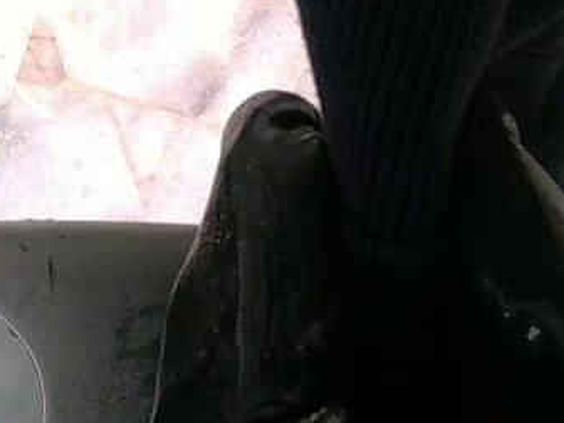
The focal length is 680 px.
Operator: Say how far the point at (98, 203) is from the point at (74, 254).
[A] 49.7 centimeters
[B] 176.5 centimeters
[C] 115.6 centimeters
[D] 75.8 centimeters
Robot: D
Operator: Say how far the point at (400, 10) is from the point at (74, 138).
[A] 376.3 centimeters
[B] 758.8 centimeters
[C] 186.6 centimeters
[D] 92.5 centimeters
Robot: D
Operator: Say how far the point at (2, 343) is from the point at (549, 190).
[A] 21.1 centimeters
[B] 12.9 centimeters
Robot: B
Operator: Checking: how far is the point at (549, 190) from my camera right now?
[A] 0.7 centimeters
[B] 1.5 centimeters
[C] 3.0 centimeters
[D] 6.2 centimeters
Robot: D
Operator: The point at (74, 254) closer than the point at (74, 138)?
[A] No
[B] Yes
Robot: B
